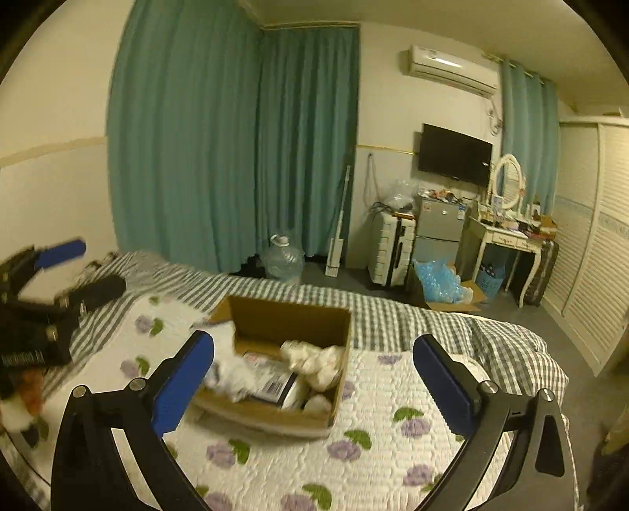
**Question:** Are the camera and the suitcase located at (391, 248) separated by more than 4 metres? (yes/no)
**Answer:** no

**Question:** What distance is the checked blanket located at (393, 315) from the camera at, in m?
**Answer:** around 0.54 metres

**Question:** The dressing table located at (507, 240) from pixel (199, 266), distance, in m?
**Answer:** around 2.36 metres

